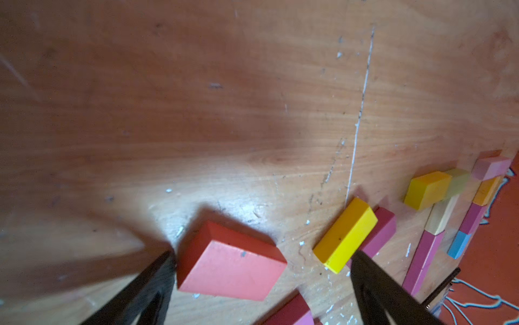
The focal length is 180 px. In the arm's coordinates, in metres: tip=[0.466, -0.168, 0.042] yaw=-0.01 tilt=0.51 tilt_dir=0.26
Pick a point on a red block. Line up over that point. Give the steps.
Red block: pixel (229, 264)
Going straight down, the gripper lands at: (255, 249)
Offset right in the image ≈ -0.016 m
Offset up in the image ≈ -0.002 m
Image right, in the arm's axes = (cos(yaw), sin(yaw)) = (cos(-0.01), sin(-0.01)) = (1.000, -0.010)
Image up, in the arm's axes = (-sin(yaw), cos(yaw)) = (0.010, 1.000)
Move = offset right × image right + offset up × image up = -0.016 × (1.000, -0.010) + (-0.002) × (0.010, 1.000) = (-0.016, -0.002) m
Goal = tip + move = (0.466, -0.168) + (-0.016, -0.002) = (0.450, -0.170) m
Distance to move = √((-0.016)² + (-0.002)²) = 0.016 m
Lined up to begin with (within 0.02 m)? 0.016 < 0.02, so yes
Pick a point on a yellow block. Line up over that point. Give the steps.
Yellow block: pixel (334, 251)
Going straight down, the gripper lands at: (255, 249)
Offset right in the image ≈ 0.066 m
Offset up in the image ≈ -0.032 m
Image right, in the arm's axes = (cos(yaw), sin(yaw)) = (cos(-0.01), sin(-0.01)) = (1.000, -0.010)
Image up, in the arm's axes = (-sin(yaw), cos(yaw)) = (0.010, 1.000)
Move = offset right × image right + offset up × image up = 0.066 × (1.000, -0.010) + (-0.032) × (0.010, 1.000) = (0.066, -0.033) m
Goal = tip + move = (0.466, -0.168) + (0.066, -0.033) = (0.532, -0.201) m
Distance to move = √(0.066² + (-0.033)²) = 0.074 m
Lined up to begin with (within 0.02 m)? 0.074 ≥ 0.02, so no
